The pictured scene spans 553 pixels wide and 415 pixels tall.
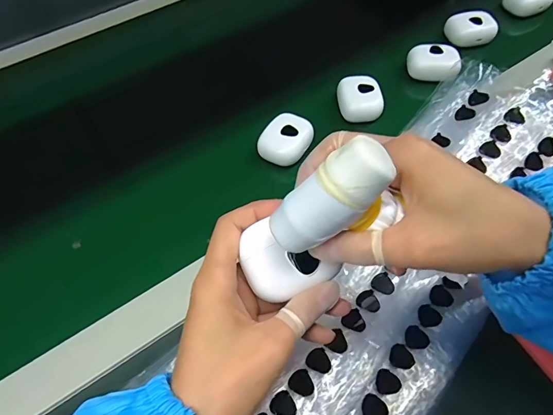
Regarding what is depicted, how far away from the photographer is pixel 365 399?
0.26m

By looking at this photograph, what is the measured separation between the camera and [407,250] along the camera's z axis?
17.4cm

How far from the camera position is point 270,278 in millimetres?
207

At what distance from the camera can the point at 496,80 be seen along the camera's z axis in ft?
1.20

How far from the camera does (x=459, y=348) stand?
0.28 meters

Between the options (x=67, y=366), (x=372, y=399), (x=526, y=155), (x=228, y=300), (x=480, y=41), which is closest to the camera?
(x=228, y=300)

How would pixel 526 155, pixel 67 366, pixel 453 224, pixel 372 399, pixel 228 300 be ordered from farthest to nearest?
pixel 67 366, pixel 526 155, pixel 372 399, pixel 228 300, pixel 453 224

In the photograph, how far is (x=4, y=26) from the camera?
775 millimetres

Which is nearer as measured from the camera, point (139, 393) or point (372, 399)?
point (139, 393)

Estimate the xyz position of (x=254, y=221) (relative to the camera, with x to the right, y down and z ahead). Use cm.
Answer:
(-1.3, 0.8, 21.9)

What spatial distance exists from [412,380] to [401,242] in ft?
0.49

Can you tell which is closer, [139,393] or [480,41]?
[139,393]

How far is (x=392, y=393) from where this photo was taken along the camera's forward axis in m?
0.27

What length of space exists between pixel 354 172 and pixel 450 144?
0.24m

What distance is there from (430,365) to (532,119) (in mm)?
242

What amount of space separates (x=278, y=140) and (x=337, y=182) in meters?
0.24

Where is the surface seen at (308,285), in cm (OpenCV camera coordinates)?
(1.7, 4.2, 20.7)

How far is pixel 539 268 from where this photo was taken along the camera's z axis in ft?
0.56

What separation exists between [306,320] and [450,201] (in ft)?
0.30

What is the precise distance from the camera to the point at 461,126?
35.5 cm

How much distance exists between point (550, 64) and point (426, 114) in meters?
0.19

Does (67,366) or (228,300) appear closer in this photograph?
(228,300)

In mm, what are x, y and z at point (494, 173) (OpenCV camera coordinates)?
(192, -30, 341)
